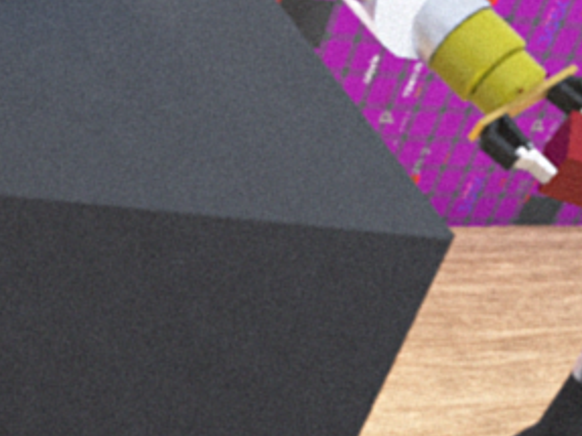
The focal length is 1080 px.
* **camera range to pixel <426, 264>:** 39.1 centimetres
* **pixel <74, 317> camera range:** 35.6 centimetres
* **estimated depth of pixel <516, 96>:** 91.2 centimetres
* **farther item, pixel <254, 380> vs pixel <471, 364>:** pixel <471, 364>
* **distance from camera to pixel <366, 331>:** 40.1 centimetres
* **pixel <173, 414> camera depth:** 39.5 centimetres
